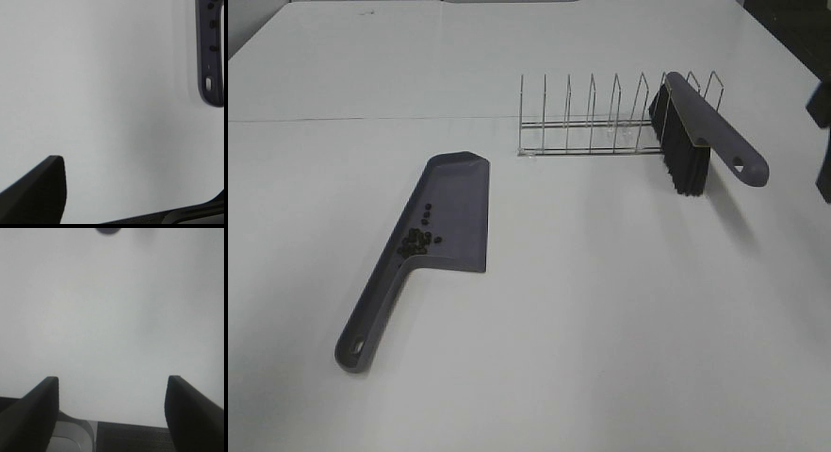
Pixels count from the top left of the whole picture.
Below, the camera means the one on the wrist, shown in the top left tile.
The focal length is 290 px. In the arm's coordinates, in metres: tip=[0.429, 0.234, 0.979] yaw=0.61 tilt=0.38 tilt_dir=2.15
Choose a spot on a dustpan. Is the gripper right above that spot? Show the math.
Dustpan: at (211, 41)
Going straight down, the gripper lands at: (140, 125)
Gap right in the image ~ 0.093 m
Gap up in the image ~ 0.112 m
Image right, in the arm's axes = (cos(yaw), sin(yaw)) = (cos(0.61), sin(0.61)) = (0.820, 0.573)
Image up, in the arm's axes = (-sin(yaw), cos(yaw)) = (-0.573, 0.820)
Move = gap right * image right + gap up * image up = 0.093 * (0.820, 0.573) + 0.112 * (-0.573, 0.820) = (0.012, 0.145) m
Goal = tip + move = (0.429, 0.234) + (0.012, 0.145) = (0.441, 0.379) m
Length of the move = sqrt(0.012**2 + 0.145**2) = 0.145 m
Lined up (within 0.02 m)? 0.145 >= 0.02, so no
